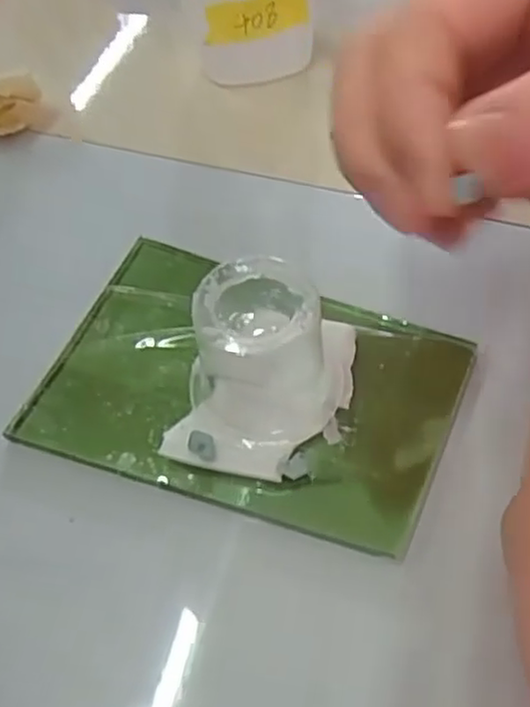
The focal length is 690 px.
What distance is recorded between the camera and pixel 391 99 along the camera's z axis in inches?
4.84

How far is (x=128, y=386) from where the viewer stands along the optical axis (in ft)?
0.617

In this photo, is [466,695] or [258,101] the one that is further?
[258,101]

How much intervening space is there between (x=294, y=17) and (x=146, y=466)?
0.165 metres

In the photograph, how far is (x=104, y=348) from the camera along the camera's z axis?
0.194 metres

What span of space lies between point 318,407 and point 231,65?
0.147 meters

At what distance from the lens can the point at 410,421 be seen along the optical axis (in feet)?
0.572

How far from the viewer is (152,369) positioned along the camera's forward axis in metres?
0.190

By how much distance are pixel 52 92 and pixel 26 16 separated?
4.4 centimetres

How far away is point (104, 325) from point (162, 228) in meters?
0.046

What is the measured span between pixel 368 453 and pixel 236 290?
0.174 ft

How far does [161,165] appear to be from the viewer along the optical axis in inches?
9.38

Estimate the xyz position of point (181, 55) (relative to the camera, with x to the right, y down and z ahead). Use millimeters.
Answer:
(-30, -114, 264)

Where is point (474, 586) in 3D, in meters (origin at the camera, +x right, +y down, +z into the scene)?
(0.049, 0.053, 0.155)

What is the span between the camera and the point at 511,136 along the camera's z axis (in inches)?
4.30

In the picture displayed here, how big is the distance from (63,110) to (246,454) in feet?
0.512

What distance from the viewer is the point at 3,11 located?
0.284 metres

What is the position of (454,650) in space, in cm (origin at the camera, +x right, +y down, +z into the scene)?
(4.3, 6.5, 15.0)

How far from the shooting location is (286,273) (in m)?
0.159
